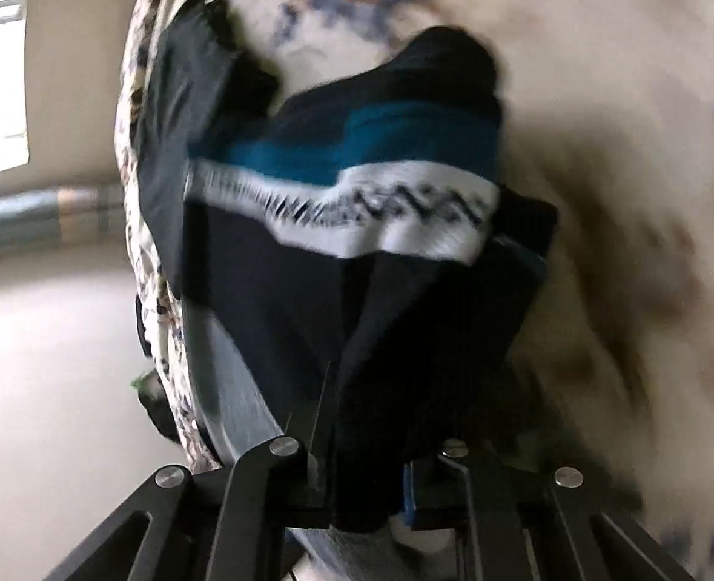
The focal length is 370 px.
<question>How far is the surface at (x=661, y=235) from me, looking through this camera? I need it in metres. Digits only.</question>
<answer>0.09</answer>
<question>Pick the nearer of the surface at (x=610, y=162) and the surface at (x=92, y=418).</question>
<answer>surface at (x=610, y=162)</answer>
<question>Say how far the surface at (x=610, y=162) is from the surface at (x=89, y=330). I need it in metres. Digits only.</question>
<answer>2.23</answer>
